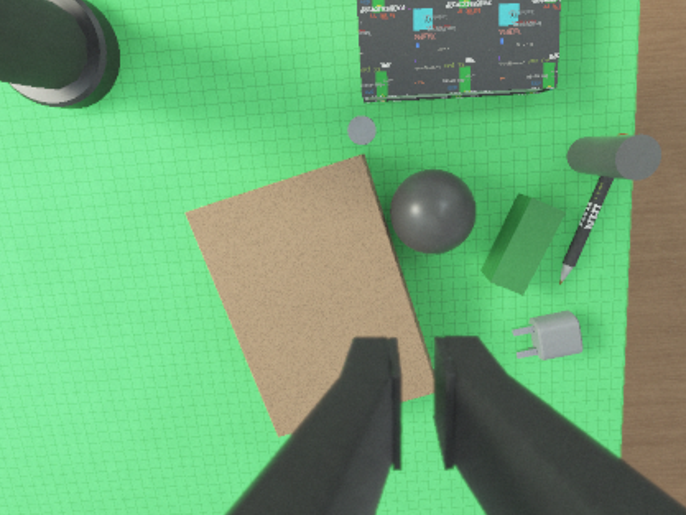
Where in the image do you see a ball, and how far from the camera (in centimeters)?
(433, 211), 27.7 centimeters

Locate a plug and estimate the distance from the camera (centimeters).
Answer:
[551, 336], 33.8 centimeters

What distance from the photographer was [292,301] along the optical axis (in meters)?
0.318

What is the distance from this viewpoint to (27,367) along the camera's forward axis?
41.8 cm

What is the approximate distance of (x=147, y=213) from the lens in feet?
1.199

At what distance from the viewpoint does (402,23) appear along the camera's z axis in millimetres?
272

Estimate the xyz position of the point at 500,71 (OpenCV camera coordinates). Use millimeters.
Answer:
(115, -135, 274)

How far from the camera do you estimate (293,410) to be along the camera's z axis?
0.344 meters

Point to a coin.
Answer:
[361, 130]

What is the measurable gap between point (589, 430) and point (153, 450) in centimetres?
42.6

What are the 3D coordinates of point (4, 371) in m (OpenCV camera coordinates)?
(-0.318, 0.104, 0.421)

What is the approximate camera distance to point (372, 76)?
283 millimetres

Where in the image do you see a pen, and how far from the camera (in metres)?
[586, 224], 0.323 metres

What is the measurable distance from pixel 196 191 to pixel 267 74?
4.58 inches

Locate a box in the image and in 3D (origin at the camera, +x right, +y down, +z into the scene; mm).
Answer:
(310,283), at (-23, 19, 313)

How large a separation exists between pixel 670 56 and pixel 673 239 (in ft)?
1.817

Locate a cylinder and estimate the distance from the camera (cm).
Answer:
(616, 157), 25.0 cm

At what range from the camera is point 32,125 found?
353mm

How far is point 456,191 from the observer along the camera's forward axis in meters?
0.279
